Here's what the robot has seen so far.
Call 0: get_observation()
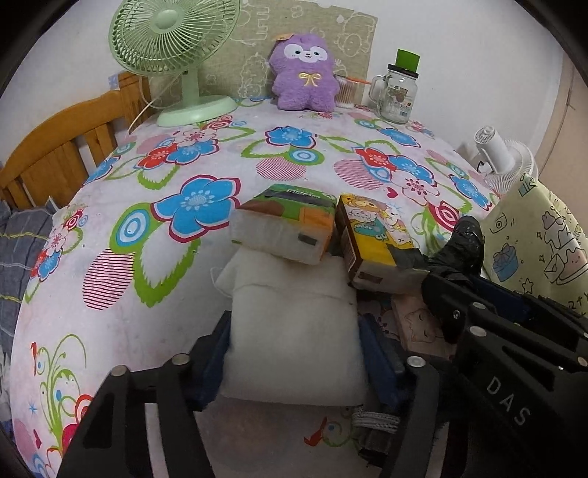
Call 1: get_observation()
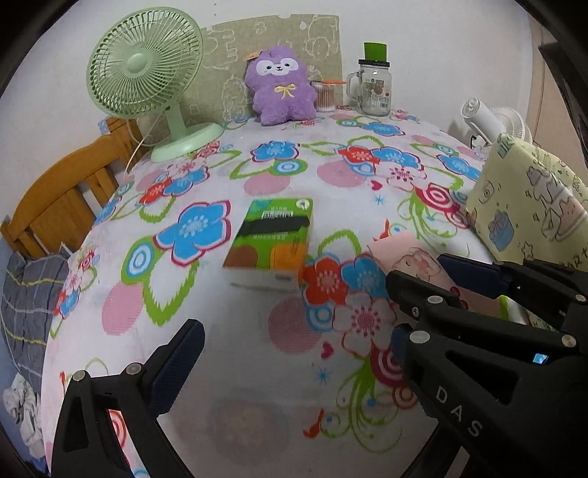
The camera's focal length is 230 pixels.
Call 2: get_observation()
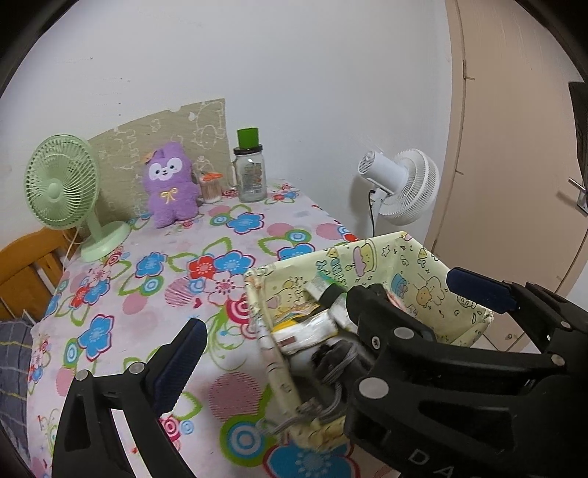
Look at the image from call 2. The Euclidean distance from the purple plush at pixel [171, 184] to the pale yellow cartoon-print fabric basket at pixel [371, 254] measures 474 mm.
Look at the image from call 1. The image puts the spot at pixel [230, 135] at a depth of 402 mm.
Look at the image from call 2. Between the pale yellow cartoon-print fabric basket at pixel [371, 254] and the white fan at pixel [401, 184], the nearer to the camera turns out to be the pale yellow cartoon-print fabric basket.
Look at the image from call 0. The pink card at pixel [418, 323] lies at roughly 122 mm from the camera.
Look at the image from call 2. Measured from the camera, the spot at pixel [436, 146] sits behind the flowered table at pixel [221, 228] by 409 mm.
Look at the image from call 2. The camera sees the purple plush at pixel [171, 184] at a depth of 464 mm.
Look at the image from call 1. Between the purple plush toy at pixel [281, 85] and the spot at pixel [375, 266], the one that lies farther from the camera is the purple plush toy at pixel [281, 85].
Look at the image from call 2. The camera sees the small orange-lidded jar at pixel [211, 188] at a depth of 554 mm.
